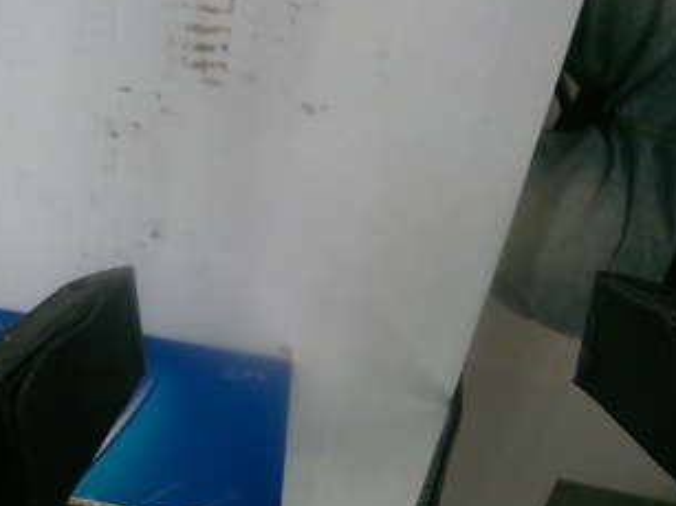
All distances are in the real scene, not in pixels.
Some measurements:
I'm wondering how far pixel (529,181) is from pixel (487,370).
About 79.9 centimeters
What's the depth to pixel (531,282)?
About 49.0 centimeters
Tell me if pixel (247,245) is nearer to the camera than 60 centimeters.
Yes
Estimate depth: pixel (131,64).
About 31.1 centimeters
How far does the camera sit from pixel (346,56)?
About 31.9 centimeters
depth from camera for pixel (115,29)
About 30.4 centimeters
What depth would a depth sensor at the camera report for pixel (487,370)?
About 116.4 centimeters
Estimate, in the real 3D scene, the distance from pixel (115,29) to pixel (531,282).
About 42.5 centimeters
